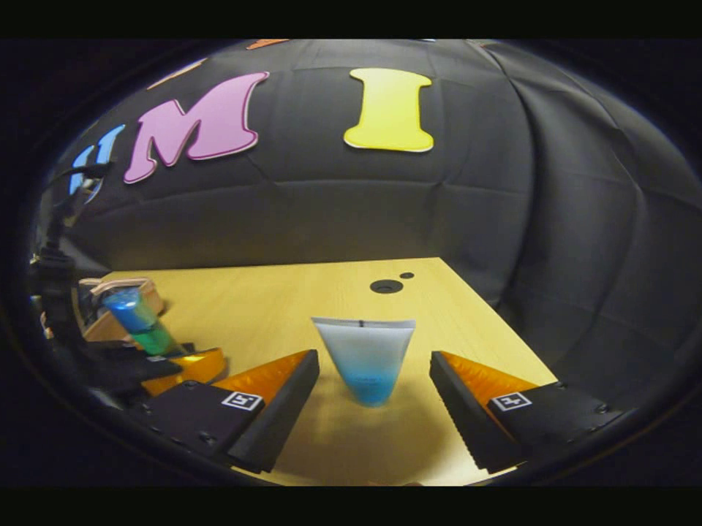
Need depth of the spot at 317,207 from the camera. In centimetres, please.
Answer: Around 42.2 cm
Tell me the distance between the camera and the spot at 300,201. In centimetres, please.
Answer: Around 41.2 cm
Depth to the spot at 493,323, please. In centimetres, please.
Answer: Around 26.0 cm
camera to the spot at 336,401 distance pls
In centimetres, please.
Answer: Around 16.4 cm
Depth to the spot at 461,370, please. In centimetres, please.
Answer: Around 9.9 cm
